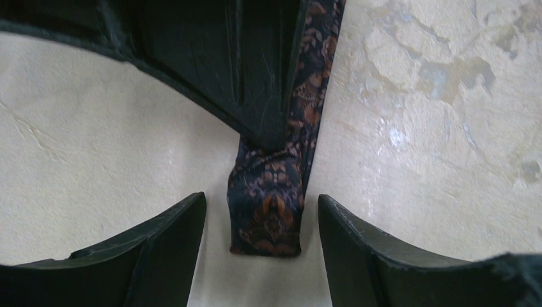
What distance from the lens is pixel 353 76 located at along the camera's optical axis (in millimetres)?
168

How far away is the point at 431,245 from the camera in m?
0.154

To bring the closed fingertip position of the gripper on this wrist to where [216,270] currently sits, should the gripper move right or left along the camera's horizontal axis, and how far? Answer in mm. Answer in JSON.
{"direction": "left", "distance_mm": 25}

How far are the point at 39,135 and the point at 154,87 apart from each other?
0.238ft

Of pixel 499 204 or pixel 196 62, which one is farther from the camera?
pixel 499 204

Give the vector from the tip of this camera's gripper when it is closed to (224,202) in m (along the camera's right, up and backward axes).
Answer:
(-0.021, -0.003, -0.008)

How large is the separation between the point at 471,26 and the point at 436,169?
0.096 meters

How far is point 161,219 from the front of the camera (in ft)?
0.337

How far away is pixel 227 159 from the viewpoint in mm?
160

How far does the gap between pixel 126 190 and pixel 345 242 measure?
4.95 inches

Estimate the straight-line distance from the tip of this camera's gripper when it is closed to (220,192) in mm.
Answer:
25

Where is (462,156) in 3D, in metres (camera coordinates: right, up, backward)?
(0.111, -0.001, -0.162)

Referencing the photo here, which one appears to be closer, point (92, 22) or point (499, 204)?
point (92, 22)

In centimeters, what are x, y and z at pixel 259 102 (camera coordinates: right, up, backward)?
(-0.7, 2.3, -12.2)

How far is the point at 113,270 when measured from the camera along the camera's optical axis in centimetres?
6.3

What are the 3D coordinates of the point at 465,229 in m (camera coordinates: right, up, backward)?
(0.109, -0.043, -0.156)

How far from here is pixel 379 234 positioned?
9.1cm

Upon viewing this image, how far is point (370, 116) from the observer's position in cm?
16.5

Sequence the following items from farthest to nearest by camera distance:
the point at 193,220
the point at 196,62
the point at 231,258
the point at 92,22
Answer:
1. the point at 231,258
2. the point at 193,220
3. the point at 196,62
4. the point at 92,22

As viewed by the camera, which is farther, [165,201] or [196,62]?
[165,201]

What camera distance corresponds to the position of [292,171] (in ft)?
0.445

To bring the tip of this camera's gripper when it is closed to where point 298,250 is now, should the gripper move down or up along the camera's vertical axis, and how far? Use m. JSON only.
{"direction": "down", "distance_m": 0.026}

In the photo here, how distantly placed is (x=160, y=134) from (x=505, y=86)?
21.2 cm

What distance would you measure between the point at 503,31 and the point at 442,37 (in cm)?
4.0

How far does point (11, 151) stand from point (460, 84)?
27.1 cm

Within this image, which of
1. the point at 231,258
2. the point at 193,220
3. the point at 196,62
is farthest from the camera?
the point at 231,258

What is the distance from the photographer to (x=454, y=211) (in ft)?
0.516
